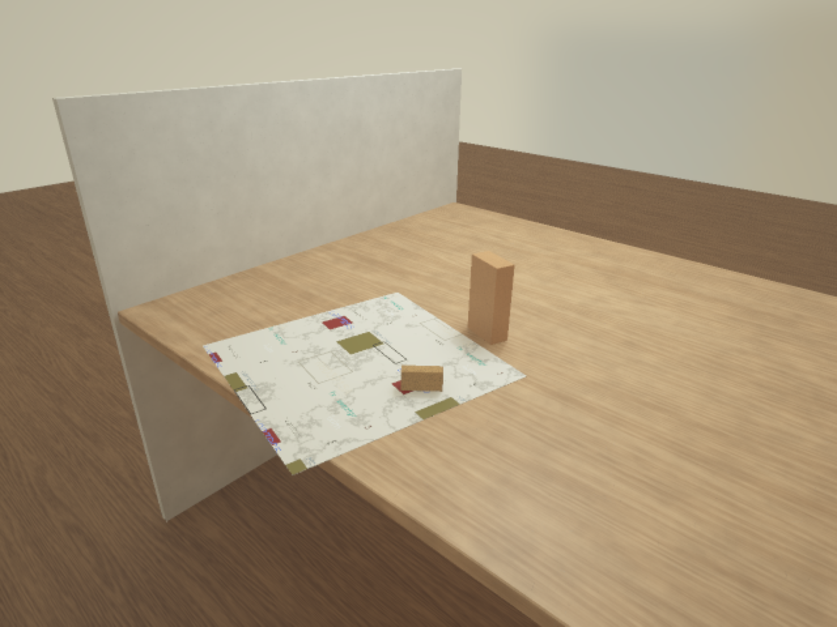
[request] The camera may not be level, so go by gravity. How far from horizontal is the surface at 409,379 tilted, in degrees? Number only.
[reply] 89
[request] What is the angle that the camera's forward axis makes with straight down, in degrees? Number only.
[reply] 63
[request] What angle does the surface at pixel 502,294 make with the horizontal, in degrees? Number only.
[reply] 90
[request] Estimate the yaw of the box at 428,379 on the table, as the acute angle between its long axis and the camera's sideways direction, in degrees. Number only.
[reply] 2
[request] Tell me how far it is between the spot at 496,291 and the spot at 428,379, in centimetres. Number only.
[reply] 22.0
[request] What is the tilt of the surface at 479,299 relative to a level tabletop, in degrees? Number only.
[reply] 90
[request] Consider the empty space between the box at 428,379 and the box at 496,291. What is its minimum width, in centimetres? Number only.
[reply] 16.8
